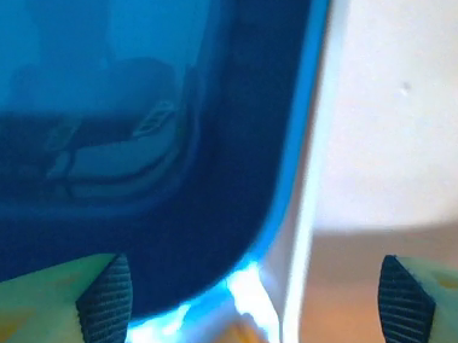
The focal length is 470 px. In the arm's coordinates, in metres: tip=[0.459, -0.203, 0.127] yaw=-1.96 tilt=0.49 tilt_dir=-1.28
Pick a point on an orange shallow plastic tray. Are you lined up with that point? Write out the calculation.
Orange shallow plastic tray: at (430, 83)
Where the gripper would land: (155, 149)
Gap right in the image ≈ 0.138 m
Gap up in the image ≈ 0.021 m
Image right, in the arm's axes = (cos(yaw), sin(yaw)) = (cos(-1.96), sin(-1.96)) = (-0.379, -0.925)
Image up, in the arm's axes = (-sin(yaw), cos(yaw)) = (0.925, -0.379)
Move = gap right · image right + gap up · image up = 0.138 · (-0.379, -0.925) + 0.021 · (0.925, -0.379) = (-0.033, -0.136) m
New position = tip + move = (0.459, -0.203) + (-0.033, -0.136) = (0.426, -0.339) m
Length of the move = √((-0.033)² + (-0.136)²) = 0.140 m
Lined up (within 0.02 m)? 0.140 ≥ 0.02, so no
